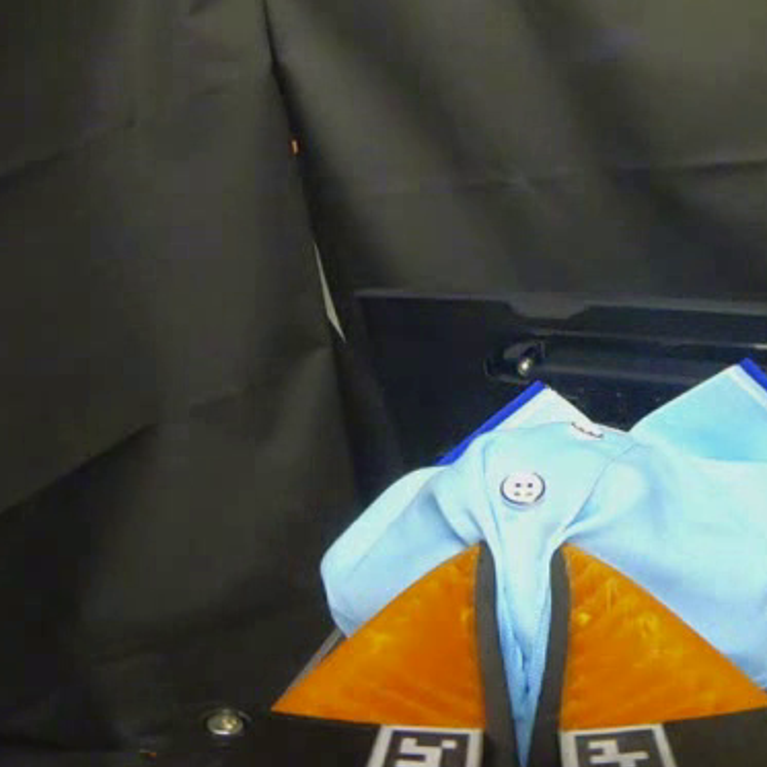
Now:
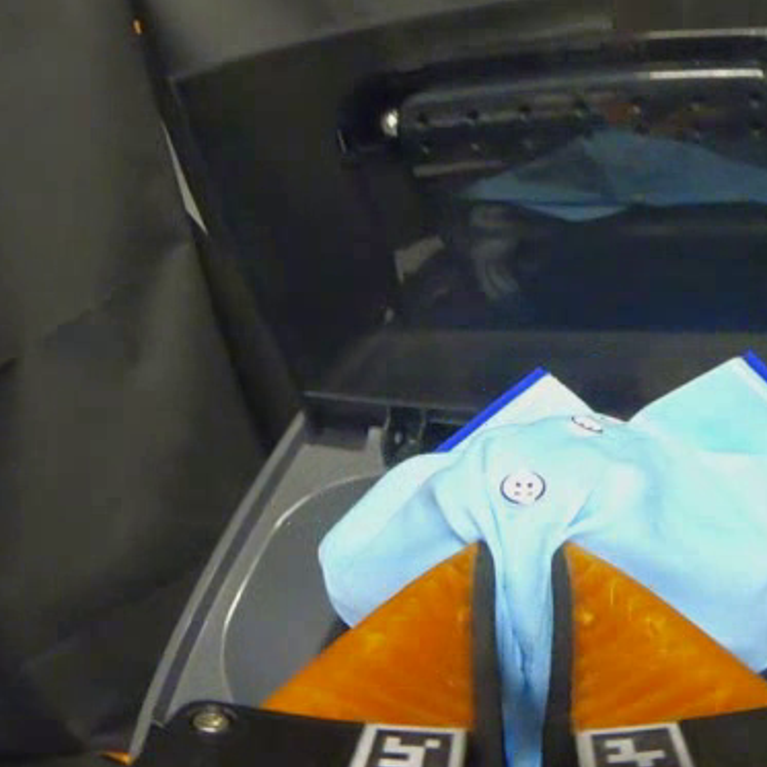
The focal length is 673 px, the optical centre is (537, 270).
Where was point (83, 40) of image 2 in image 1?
[245, 155]
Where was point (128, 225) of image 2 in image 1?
[274, 326]
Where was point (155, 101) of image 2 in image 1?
[308, 220]
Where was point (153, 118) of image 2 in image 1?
[305, 230]
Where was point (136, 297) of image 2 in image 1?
[274, 386]
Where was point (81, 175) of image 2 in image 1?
[236, 278]
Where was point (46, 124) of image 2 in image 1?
[207, 229]
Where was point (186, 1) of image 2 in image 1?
[340, 129]
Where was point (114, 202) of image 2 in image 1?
[263, 303]
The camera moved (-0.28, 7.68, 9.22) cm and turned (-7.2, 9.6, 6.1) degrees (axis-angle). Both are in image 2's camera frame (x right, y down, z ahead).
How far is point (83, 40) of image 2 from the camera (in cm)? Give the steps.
Match in image 1: (245, 155)
Lens distortion: too large to triangulate
Estimated depth ≈ 54.0 cm
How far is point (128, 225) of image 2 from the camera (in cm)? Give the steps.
Match in image 1: (274, 326)
Lens distortion: too large to triangulate
Estimated depth ≈ 62.6 cm
